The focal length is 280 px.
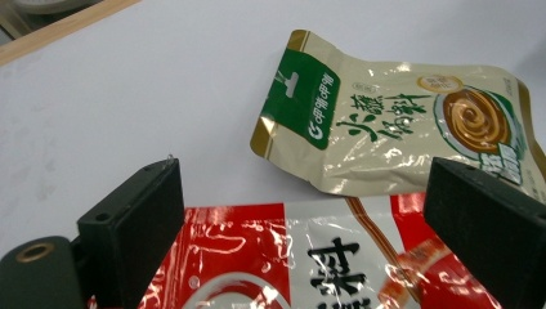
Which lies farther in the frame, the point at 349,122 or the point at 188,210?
the point at 349,122

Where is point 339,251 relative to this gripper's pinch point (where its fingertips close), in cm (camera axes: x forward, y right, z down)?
(2.9, 2.4, 4.2)

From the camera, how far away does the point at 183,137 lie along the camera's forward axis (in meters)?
0.207

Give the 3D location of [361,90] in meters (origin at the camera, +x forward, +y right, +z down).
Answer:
(0.209, 0.066, -0.048)

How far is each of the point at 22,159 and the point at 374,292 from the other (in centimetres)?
25.9

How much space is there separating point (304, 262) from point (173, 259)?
70 millimetres

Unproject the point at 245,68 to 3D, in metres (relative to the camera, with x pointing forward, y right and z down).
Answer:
(0.242, -0.024, -0.074)

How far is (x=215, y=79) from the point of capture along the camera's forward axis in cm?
23.9

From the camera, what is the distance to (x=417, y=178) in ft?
0.516

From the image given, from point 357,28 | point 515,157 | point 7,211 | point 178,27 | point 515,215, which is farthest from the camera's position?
point 178,27

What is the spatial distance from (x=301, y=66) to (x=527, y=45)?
7.36 inches

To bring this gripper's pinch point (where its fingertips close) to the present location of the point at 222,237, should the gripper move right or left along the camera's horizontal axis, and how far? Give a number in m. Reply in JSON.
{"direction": "left", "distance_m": 0.038}

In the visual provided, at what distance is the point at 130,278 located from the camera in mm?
66

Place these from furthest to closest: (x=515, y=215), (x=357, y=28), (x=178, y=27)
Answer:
(x=178, y=27) > (x=357, y=28) > (x=515, y=215)

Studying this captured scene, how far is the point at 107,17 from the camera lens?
0.310 m

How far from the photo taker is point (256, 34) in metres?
0.267

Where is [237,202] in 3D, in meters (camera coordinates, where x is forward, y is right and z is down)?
(0.175, -0.022, 0.030)

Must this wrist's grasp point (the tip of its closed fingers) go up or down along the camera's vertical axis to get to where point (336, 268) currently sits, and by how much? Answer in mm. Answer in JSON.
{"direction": "down", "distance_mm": 50}

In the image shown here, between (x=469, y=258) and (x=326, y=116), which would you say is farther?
(x=326, y=116)

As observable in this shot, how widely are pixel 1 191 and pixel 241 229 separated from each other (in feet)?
0.592

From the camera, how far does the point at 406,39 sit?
0.242 meters

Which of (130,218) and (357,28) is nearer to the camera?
(130,218)

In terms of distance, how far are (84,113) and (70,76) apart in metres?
0.059

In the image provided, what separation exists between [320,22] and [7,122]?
0.289 meters

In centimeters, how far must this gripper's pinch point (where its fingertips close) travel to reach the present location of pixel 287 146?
5.2

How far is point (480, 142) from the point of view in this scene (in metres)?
0.158

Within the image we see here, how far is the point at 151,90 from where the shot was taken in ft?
0.783
